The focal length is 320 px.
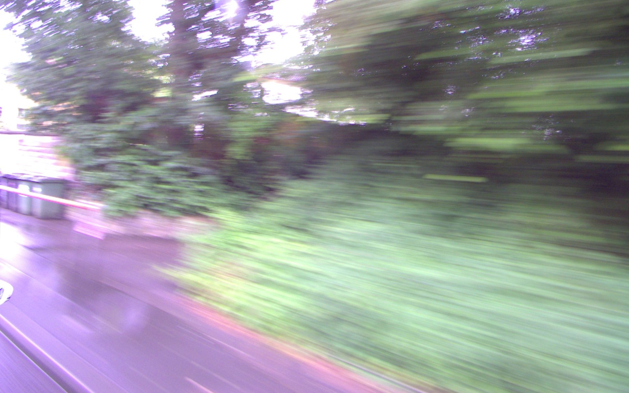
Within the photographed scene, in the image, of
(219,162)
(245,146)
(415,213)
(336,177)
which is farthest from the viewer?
(219,162)

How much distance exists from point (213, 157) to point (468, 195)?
20.7ft

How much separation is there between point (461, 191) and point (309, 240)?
2.30 meters

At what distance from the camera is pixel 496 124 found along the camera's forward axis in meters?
3.06

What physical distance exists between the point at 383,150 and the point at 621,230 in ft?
10.1

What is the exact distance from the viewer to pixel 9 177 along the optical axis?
9309 mm

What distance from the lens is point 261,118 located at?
7658mm

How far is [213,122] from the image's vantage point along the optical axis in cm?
693

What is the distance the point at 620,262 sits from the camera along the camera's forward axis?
2.98 m

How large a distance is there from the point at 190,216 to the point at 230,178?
1.59 metres

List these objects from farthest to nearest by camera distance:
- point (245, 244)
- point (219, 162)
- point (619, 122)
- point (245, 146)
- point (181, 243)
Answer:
1. point (219, 162)
2. point (245, 146)
3. point (181, 243)
4. point (245, 244)
5. point (619, 122)

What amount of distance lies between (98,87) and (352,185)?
259 inches

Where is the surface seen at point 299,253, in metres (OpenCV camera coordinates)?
(-0.26, 0.75, 5.20)

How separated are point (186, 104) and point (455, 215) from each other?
5.41 m

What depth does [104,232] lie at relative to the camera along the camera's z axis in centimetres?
759

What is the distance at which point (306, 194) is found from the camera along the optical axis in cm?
548

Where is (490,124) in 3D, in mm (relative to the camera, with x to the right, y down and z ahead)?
(1623, -720, 2997)

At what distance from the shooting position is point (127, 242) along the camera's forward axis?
6696 mm

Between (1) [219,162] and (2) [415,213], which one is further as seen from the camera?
(1) [219,162]

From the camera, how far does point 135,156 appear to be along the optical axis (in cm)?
743

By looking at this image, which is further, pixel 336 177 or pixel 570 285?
pixel 336 177

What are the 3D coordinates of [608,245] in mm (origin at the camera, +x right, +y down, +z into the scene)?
(2915, 386, 3223)

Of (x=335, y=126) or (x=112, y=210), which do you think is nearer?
(x=335, y=126)
